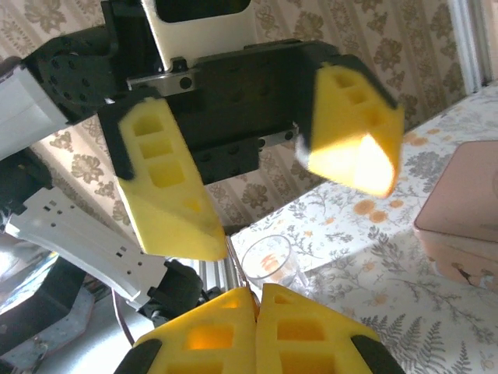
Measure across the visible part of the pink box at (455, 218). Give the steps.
Real size ≈ 17.8 cm
Endpoints: (455, 149), (455, 280)
Size in the image = 280 - 149 = 131 px
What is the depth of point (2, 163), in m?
0.348
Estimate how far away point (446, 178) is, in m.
0.390
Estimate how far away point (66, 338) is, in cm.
65.9
